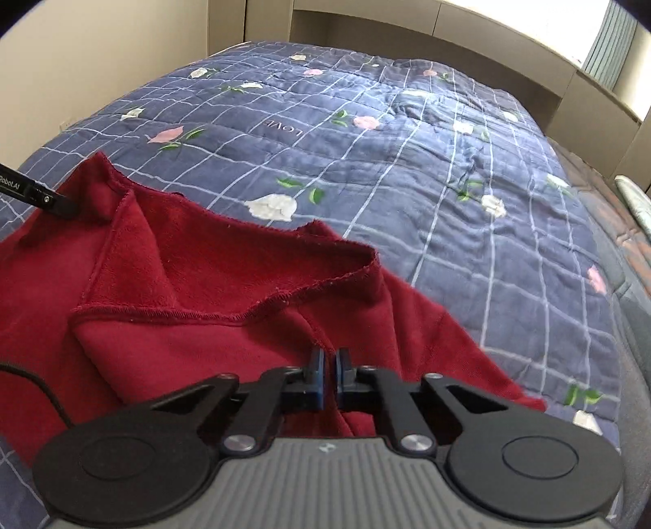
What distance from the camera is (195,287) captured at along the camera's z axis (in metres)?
0.20

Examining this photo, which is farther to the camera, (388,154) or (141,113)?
(141,113)

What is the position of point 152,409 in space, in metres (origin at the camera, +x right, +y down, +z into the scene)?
(-0.045, 0.032, 0.062)

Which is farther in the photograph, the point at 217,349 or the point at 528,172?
the point at 528,172

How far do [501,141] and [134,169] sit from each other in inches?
23.75

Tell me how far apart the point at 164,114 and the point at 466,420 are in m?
0.54

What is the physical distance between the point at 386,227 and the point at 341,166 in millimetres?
118

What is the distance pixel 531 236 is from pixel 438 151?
0.17 meters

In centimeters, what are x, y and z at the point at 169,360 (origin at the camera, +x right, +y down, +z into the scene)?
(-8.5, 4.1, 14.1)

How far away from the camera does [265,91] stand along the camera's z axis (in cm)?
46.6

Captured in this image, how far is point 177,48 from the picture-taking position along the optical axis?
1.10 m

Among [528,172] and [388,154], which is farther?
[528,172]

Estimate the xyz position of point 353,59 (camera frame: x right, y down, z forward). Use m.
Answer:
(0.073, -0.666, 0.717)

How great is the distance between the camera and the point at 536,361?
20.0 cm

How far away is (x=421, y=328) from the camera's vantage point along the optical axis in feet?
0.63

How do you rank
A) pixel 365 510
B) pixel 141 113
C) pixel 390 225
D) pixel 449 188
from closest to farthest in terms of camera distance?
pixel 365 510 → pixel 390 225 → pixel 449 188 → pixel 141 113

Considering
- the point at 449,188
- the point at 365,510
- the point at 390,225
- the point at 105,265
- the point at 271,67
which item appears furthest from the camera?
the point at 271,67

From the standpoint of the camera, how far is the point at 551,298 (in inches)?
9.59

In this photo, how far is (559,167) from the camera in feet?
1.47

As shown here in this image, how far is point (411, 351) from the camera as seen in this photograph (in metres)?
0.18

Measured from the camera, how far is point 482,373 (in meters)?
0.18

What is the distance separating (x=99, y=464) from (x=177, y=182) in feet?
1.02
